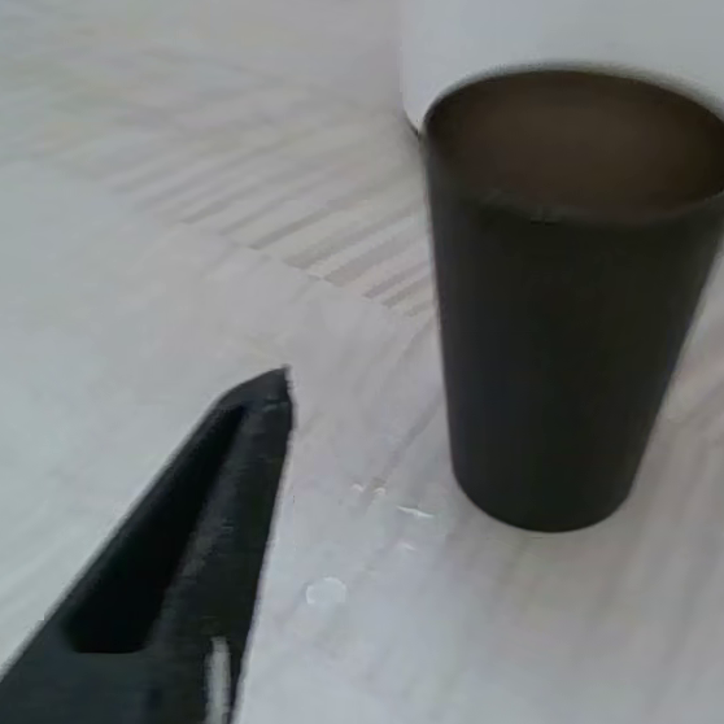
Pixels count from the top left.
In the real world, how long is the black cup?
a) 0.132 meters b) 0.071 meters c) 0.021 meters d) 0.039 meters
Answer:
a
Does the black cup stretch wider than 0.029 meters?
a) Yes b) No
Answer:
a
